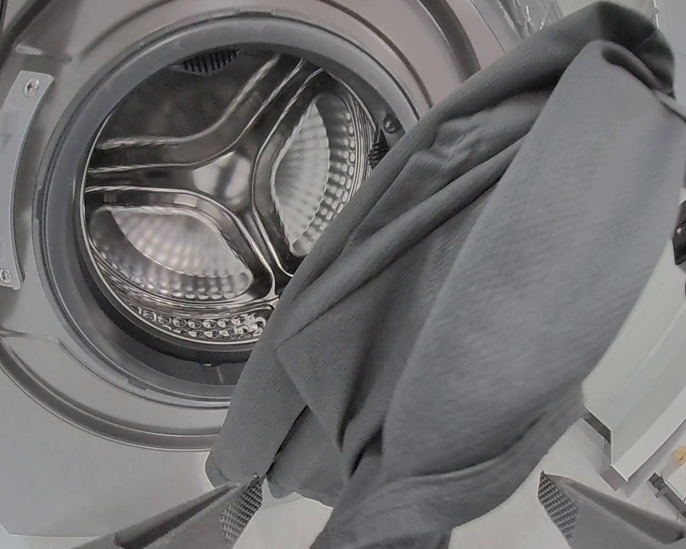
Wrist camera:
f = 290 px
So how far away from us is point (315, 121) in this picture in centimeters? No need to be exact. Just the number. 48
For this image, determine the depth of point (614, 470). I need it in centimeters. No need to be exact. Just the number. 92
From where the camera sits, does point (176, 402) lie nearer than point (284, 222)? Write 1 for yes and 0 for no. 1
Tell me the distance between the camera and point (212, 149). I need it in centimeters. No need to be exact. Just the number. 41
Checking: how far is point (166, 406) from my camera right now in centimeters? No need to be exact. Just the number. 24
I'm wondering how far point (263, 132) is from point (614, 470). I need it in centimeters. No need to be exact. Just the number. 207
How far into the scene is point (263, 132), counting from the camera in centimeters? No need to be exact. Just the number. 43
